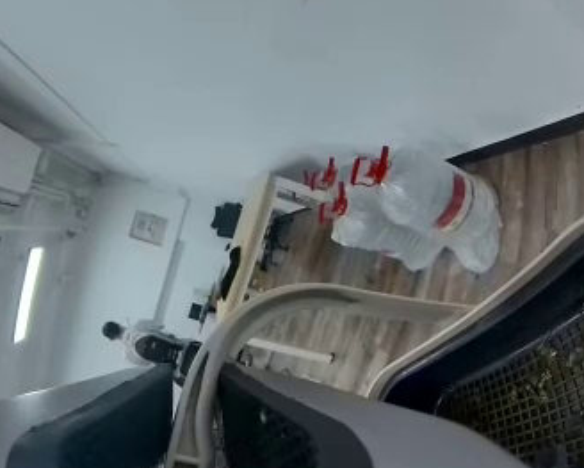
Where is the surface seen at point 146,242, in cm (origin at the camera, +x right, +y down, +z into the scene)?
(-196.9, 13.2, 333.1)

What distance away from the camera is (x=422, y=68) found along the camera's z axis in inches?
25.24

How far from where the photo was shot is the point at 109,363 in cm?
303.8

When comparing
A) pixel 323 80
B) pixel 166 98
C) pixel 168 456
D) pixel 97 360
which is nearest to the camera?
pixel 168 456

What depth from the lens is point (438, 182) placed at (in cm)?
94.1

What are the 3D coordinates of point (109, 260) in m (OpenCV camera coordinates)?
(-2.504, 0.400, 3.153)

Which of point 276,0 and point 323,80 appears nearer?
point 276,0

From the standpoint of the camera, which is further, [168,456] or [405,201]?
[405,201]

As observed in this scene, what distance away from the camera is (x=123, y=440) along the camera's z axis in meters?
0.06

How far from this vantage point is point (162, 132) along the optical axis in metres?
1.44

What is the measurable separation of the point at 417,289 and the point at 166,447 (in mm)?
1216

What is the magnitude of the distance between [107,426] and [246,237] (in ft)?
4.45

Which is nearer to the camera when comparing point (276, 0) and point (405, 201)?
point (276, 0)

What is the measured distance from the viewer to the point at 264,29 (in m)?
0.61

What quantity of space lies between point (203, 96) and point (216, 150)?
584 mm

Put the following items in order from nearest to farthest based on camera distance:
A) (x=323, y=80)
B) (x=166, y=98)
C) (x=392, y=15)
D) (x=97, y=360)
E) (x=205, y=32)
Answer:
1. (x=392, y=15)
2. (x=205, y=32)
3. (x=323, y=80)
4. (x=166, y=98)
5. (x=97, y=360)

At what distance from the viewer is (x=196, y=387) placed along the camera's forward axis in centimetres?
9.2

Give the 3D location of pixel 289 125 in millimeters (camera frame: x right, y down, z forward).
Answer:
(5, -457, 1124)

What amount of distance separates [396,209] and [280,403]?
91.8 centimetres

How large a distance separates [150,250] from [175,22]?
3.31 m

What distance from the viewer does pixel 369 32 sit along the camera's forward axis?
56.6 centimetres

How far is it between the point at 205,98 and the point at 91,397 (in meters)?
1.17

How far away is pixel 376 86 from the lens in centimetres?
76.5
